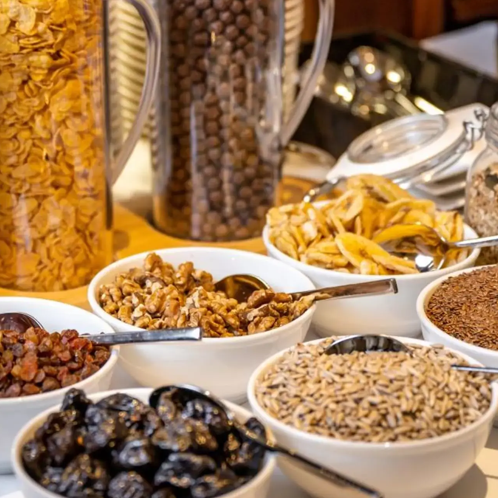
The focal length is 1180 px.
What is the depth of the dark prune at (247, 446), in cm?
71.8
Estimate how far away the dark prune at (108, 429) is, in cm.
72.3
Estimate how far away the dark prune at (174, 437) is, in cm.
71.6
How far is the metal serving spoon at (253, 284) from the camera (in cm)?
98.3
